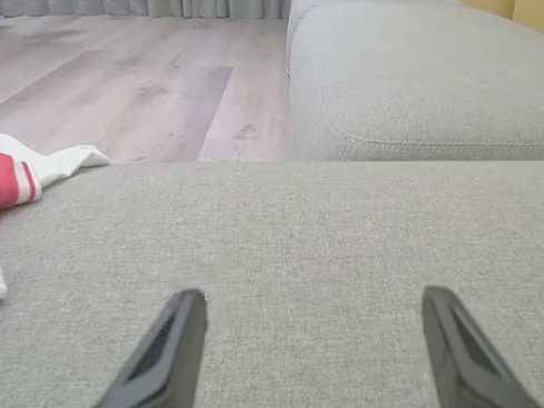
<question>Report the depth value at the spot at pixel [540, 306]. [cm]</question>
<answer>24.8 centimeters.</answer>
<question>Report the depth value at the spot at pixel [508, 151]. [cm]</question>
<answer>60.9 centimeters.</answer>
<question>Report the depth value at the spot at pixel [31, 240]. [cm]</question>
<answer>32.3 centimeters.</answer>
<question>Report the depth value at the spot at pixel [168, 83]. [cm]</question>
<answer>216.1 centimeters.</answer>
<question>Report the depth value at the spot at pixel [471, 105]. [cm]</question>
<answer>65.7 centimeters.</answer>
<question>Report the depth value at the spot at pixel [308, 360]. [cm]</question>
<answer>22.3 centimeters.</answer>
